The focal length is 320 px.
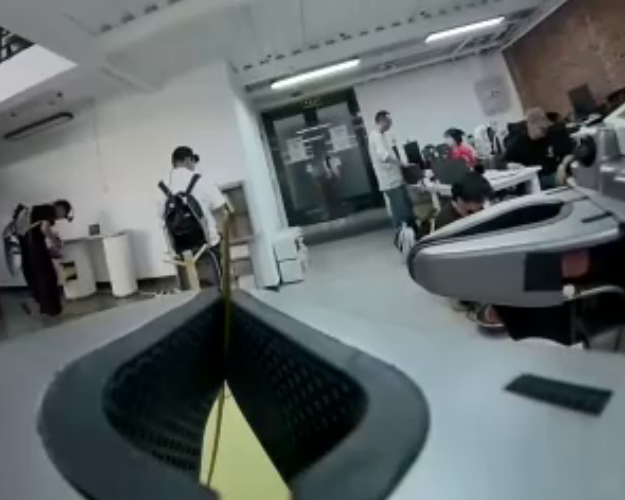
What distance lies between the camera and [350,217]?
527.8cm

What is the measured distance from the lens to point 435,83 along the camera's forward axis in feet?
15.898

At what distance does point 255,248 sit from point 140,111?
2.256 meters

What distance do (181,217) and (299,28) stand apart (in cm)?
264.2

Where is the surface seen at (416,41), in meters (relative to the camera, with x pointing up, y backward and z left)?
(2.834, -3.990, -1.670)

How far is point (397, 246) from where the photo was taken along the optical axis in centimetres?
409.9

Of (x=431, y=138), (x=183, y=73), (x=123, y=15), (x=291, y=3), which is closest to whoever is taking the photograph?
(x=123, y=15)

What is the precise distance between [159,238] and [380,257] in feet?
8.946

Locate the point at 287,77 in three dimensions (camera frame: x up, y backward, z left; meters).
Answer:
(2.196, -3.715, 0.250)

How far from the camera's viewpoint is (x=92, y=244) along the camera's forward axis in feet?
12.174

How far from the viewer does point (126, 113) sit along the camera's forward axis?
331.3 cm

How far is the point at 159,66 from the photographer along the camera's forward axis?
2.994m

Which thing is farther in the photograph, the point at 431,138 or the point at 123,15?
the point at 431,138

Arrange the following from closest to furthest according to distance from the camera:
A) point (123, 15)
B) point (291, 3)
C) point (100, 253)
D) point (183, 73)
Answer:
point (123, 15)
point (291, 3)
point (183, 73)
point (100, 253)

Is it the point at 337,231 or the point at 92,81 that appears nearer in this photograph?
the point at 92,81

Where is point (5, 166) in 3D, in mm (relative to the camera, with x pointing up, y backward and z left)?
(925, -3363, 4640)

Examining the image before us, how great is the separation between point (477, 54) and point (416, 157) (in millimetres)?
2696

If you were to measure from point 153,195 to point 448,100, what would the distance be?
4.803m

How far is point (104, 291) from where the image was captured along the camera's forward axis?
3809 millimetres

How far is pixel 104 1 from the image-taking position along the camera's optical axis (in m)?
1.575

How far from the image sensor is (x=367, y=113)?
488.0 cm

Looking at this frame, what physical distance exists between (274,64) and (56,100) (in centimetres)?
311.1
